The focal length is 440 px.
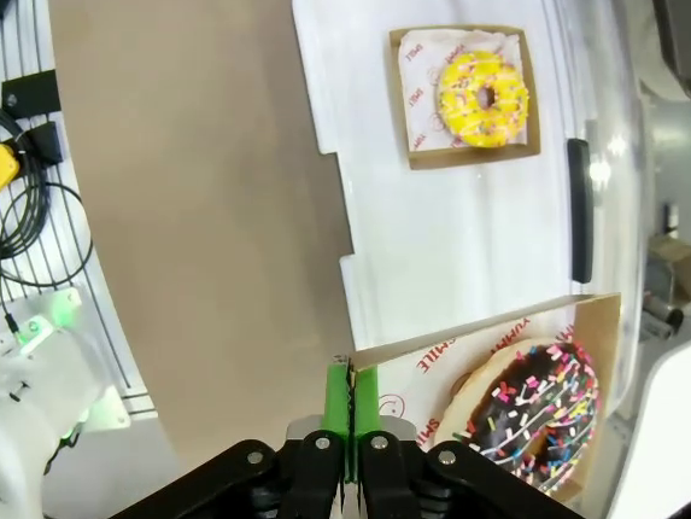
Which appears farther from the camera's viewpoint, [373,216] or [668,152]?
[668,152]

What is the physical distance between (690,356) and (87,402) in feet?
3.389

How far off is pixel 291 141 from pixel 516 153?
228 millimetres

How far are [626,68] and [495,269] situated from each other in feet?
1.013

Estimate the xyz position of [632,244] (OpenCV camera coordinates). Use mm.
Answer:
(368, -22, 477)

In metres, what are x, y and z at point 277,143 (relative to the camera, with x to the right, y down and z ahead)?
(-0.064, -0.111, 0.403)

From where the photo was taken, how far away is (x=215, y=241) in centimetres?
42.0

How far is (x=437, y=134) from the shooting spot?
0.415 m

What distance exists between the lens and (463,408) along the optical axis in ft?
0.561

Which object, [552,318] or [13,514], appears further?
[13,514]

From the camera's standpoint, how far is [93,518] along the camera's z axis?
5.287 feet

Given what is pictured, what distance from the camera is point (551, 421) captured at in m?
0.175

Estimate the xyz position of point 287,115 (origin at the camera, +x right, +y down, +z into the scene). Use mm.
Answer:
(-54, -137, 397)

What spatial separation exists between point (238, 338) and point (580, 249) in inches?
13.51

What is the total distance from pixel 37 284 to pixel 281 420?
16.26 inches

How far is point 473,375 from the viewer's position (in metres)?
0.175

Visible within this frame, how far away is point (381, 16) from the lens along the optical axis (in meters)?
0.374

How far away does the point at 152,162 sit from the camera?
1.271ft

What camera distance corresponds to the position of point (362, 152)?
0.411m

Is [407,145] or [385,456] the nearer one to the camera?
[385,456]

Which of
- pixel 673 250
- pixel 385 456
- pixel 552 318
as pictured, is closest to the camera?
pixel 385 456

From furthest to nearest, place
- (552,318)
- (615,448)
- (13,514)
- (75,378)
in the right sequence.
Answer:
1. (615,448)
2. (75,378)
3. (13,514)
4. (552,318)

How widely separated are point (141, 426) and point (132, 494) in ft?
1.402
